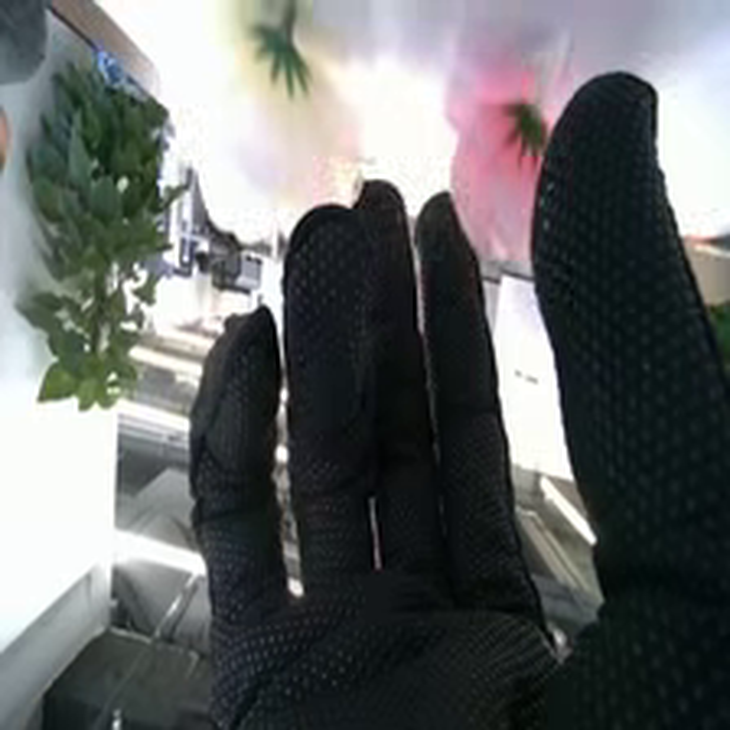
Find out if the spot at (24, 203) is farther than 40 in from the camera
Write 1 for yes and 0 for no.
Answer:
1
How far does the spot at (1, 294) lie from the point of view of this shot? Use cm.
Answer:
210.3 cm
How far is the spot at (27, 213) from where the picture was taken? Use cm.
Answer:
222.0 cm
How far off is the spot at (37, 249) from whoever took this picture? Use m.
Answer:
2.291 m
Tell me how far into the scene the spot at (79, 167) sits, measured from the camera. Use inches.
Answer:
89.2 in
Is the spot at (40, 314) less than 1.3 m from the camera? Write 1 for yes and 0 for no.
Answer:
0
